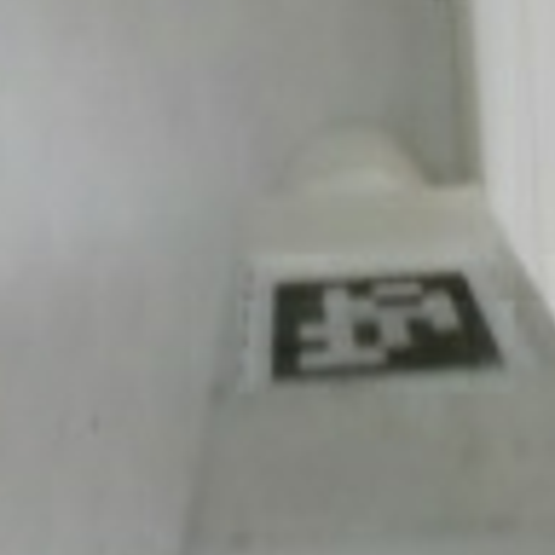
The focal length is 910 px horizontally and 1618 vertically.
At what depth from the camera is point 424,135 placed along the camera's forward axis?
143mm

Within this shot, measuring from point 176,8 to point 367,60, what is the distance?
0.099 ft

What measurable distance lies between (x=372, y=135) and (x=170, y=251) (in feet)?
0.113

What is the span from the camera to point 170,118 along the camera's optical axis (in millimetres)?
146

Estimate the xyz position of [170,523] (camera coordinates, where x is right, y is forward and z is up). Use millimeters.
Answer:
(-18, 155, -23)

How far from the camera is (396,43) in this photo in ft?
0.463

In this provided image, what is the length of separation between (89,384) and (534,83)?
0.256 ft

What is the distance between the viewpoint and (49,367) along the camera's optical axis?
153 millimetres

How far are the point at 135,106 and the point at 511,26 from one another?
61 millimetres

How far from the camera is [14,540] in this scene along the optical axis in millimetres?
158

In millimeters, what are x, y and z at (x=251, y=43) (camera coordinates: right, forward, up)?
(-4, 143, 21)

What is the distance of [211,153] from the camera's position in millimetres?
146

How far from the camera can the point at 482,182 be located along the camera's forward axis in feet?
0.394

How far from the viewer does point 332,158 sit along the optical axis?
0.141 m

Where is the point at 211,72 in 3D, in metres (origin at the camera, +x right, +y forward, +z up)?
(-0.010, 0.145, 0.018)

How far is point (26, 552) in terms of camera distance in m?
0.158
